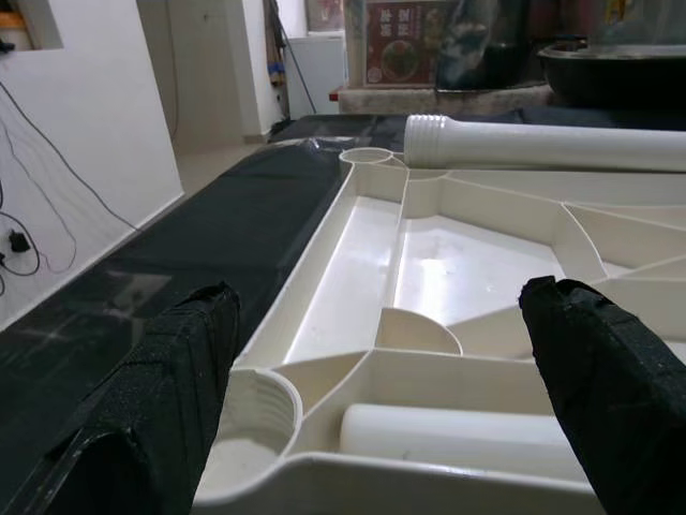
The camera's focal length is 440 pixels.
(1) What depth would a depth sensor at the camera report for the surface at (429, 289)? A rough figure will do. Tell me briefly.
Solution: About 9 in from the camera.
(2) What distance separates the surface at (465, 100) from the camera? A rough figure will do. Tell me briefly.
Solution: Close to 38 in.
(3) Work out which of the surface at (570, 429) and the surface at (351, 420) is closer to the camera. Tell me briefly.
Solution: The surface at (570, 429) is closer.
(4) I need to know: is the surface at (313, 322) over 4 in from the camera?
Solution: Yes.
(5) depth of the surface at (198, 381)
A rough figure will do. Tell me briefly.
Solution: 3 in or so.
